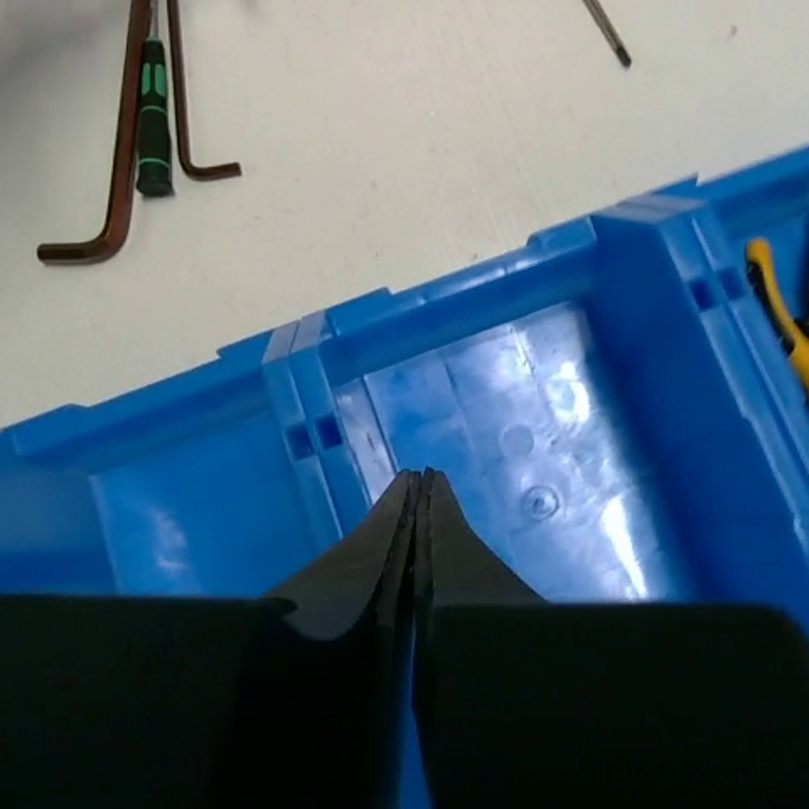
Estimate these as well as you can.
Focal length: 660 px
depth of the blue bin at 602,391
About 33.8cm.
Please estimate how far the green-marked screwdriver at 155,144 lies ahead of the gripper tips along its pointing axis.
Approx. 26.4cm.
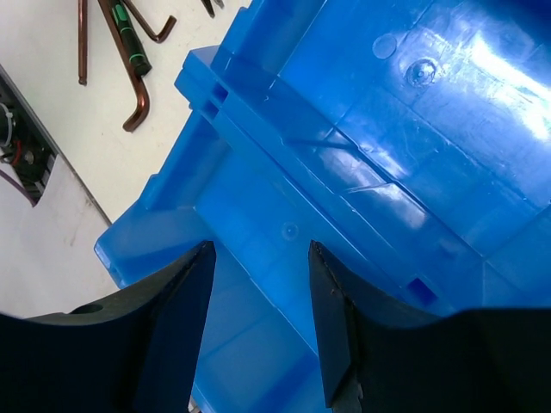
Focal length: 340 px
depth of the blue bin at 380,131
About 23.9cm.
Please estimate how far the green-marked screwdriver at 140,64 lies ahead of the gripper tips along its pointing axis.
Approx. 25.4cm.
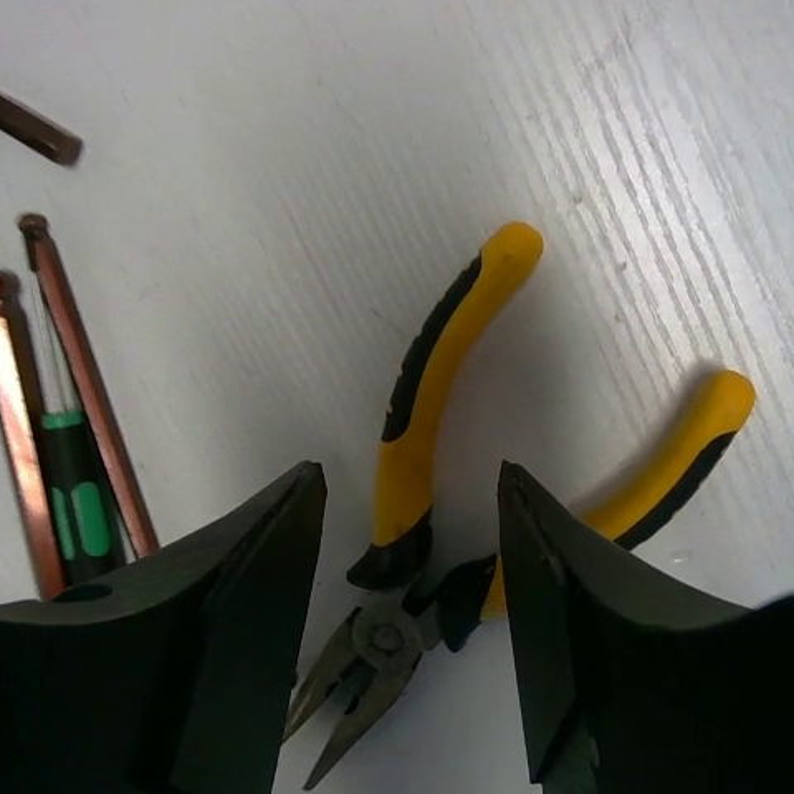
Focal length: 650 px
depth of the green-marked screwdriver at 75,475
About 17.3cm.
